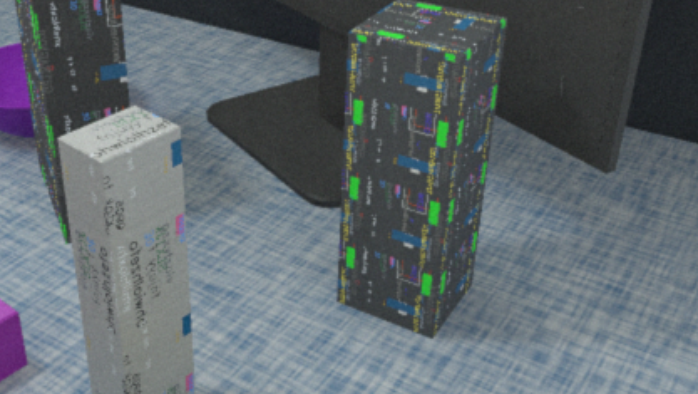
[request] Depth comparison between the spot at pixel [459, 260] and the spot at pixel [487, 232]: which is farther?
[reply] the spot at pixel [487, 232]
[request] Is distance camera to the box at [131, 270] smaller than 100cm? Answer yes or no.
[reply] yes
[request] Can you tell how far the spot at pixel [325, 145] is from the camera?
[reply] about 83.3cm
